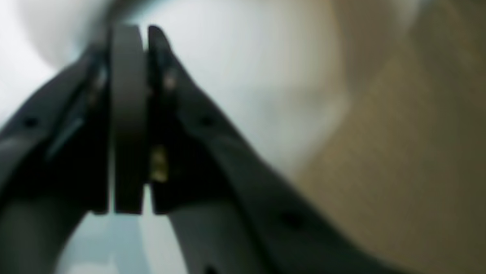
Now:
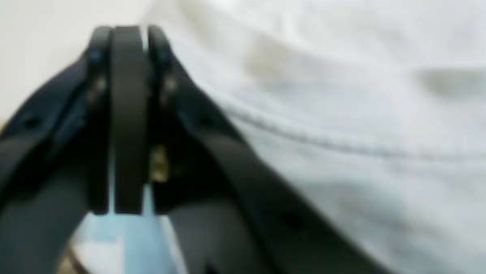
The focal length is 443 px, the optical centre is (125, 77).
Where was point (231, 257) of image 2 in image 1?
on the gripper
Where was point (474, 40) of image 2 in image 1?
out of view
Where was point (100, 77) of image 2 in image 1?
on the gripper
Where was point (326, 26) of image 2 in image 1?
out of view
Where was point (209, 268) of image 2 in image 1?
on the gripper
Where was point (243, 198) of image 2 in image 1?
on the gripper
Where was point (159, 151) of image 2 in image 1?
on the gripper
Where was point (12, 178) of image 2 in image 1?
on the gripper
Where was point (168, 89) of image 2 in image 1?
on the gripper
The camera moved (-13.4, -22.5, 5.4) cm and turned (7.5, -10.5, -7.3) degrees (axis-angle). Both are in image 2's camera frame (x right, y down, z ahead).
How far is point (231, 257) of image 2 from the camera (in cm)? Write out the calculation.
Match in image 1: it moves with the camera, so can't triangulate
Depth ~ 6.9 cm
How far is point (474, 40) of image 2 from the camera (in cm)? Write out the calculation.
Match in image 1: out of view, so can't triangulate
Depth ~ 15.6 cm
